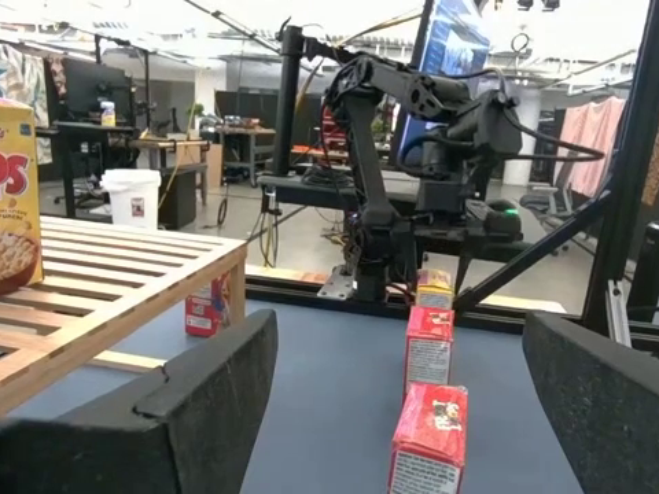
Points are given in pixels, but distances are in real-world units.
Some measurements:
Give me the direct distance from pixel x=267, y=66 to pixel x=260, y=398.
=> 5.571 meters
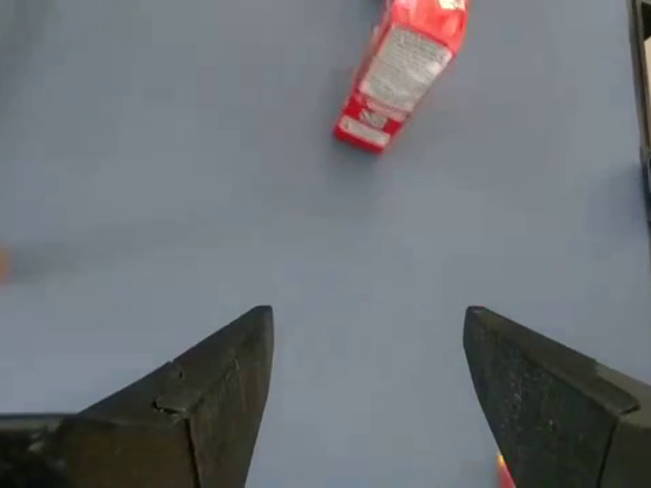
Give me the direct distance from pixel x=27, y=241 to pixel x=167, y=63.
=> 0.158 meters
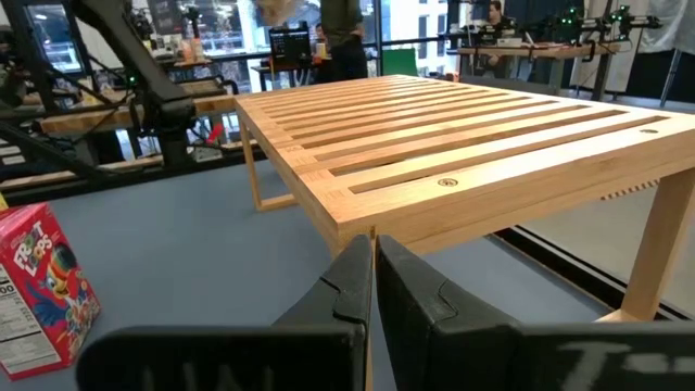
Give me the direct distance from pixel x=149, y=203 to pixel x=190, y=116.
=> 0.188 meters
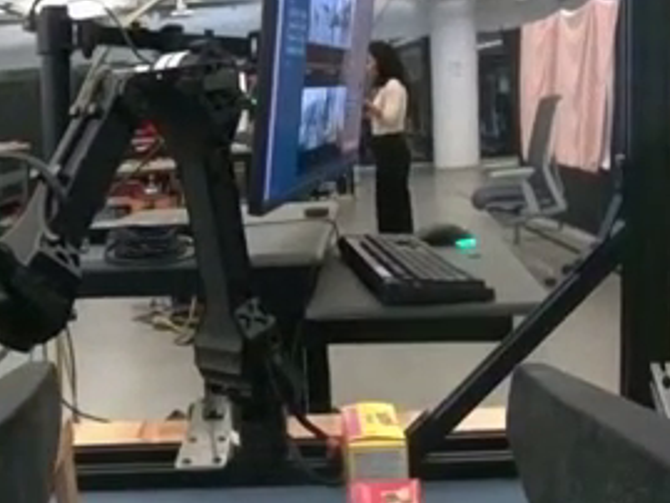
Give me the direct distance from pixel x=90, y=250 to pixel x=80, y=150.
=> 0.735 meters
